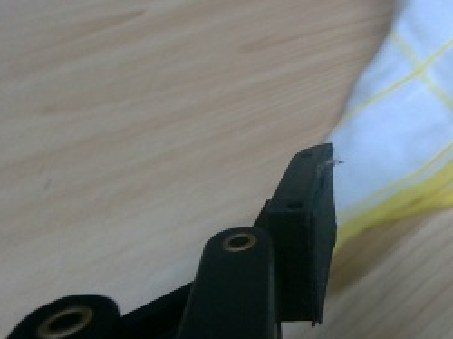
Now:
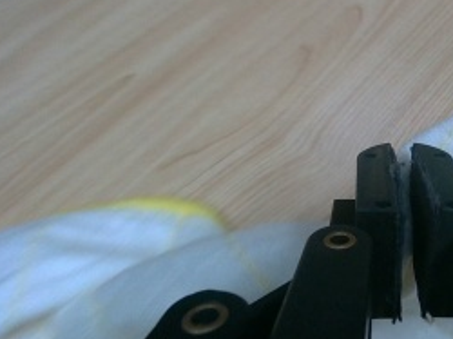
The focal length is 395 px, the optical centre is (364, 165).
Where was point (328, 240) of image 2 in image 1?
on the gripper
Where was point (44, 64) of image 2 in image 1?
out of view
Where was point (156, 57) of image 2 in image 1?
out of view
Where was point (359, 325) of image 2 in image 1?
on the gripper
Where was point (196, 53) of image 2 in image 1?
out of view
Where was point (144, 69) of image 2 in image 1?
out of view
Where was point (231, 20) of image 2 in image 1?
out of view
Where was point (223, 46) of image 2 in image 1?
out of view
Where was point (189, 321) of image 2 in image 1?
on the gripper
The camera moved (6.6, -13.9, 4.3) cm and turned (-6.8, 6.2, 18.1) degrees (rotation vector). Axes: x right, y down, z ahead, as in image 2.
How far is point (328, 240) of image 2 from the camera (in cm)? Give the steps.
Same point in image 1: it moves with the camera, so can't triangulate
Estimated depth ≈ 7.2 cm
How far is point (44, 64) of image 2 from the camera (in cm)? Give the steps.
Same point in image 1: out of view, so can't triangulate
Estimated depth ≈ 21.2 cm
